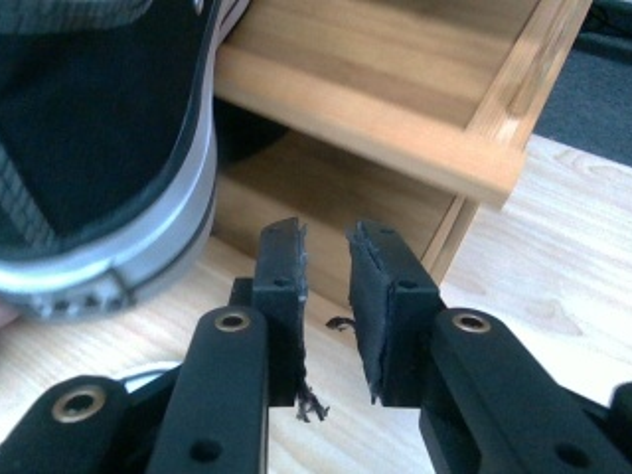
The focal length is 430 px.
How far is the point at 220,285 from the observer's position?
325 millimetres

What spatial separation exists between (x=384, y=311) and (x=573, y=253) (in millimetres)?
331

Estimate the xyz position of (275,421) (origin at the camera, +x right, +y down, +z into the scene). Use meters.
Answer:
(-0.026, 0.118, 0.274)

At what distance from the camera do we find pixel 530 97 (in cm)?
14.9

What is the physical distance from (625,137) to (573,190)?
1156 millimetres

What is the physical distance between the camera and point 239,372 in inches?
2.37

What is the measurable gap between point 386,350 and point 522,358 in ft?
0.078

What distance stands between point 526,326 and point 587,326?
0.043 meters

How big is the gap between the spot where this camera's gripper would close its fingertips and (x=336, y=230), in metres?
0.241

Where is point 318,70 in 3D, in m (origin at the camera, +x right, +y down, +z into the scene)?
(0.001, -0.069, 0.176)

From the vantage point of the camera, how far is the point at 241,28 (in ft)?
0.636

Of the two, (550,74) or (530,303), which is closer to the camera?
(550,74)

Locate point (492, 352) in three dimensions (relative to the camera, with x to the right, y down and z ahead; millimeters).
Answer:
(26, 17, 66)

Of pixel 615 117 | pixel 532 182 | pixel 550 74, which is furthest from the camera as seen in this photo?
pixel 615 117

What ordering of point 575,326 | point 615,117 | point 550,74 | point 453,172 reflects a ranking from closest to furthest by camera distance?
point 453,172
point 550,74
point 575,326
point 615,117

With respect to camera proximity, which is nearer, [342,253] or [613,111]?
[342,253]

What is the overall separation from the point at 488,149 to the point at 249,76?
0.093 meters

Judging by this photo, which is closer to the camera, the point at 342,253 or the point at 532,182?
the point at 342,253

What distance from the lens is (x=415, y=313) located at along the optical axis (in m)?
0.079

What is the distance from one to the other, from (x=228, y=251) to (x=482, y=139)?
0.232 metres

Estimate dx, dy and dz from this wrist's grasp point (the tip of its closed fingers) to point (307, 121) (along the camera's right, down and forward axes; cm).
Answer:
(-0.4, -4.9, 4.7)

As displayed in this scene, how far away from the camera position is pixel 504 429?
0.170ft

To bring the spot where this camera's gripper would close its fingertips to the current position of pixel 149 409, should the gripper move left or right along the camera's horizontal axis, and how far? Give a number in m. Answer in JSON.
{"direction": "left", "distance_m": 0.025}

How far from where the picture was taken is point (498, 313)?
1.053ft

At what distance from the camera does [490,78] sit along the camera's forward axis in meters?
0.174

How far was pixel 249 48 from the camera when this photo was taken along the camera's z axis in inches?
7.28

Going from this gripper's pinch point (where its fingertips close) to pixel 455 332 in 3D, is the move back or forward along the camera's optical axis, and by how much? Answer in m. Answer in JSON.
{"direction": "back", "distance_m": 0.042}
